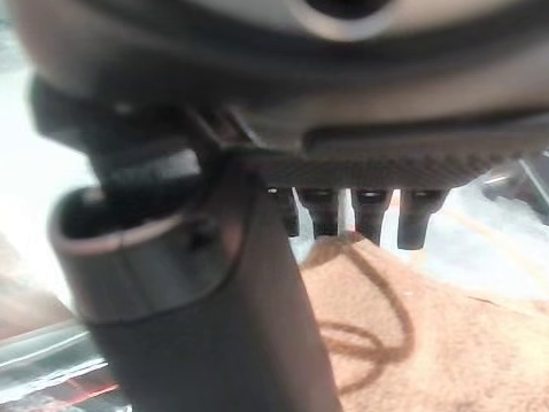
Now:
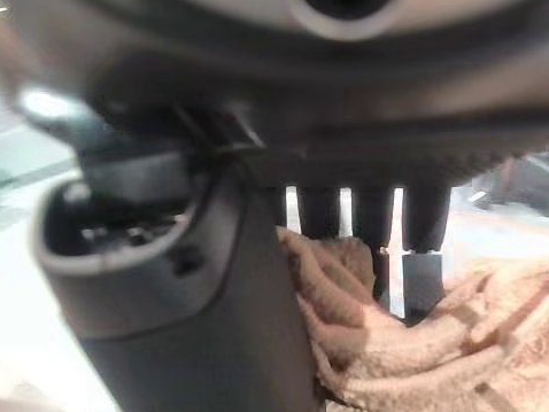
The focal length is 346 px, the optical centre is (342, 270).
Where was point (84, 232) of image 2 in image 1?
on the gripper
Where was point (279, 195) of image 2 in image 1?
on the gripper
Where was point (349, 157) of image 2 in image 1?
on the gripper
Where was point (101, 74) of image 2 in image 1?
on the gripper
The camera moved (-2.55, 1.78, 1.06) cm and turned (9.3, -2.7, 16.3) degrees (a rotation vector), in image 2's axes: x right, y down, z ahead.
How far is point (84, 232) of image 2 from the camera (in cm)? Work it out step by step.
In image 1: it moves with the camera, so can't triangulate
Depth by eye ~ 4.7 cm
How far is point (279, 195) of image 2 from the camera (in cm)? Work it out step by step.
In image 1: it moves with the camera, so can't triangulate
Depth by eye ~ 10.6 cm
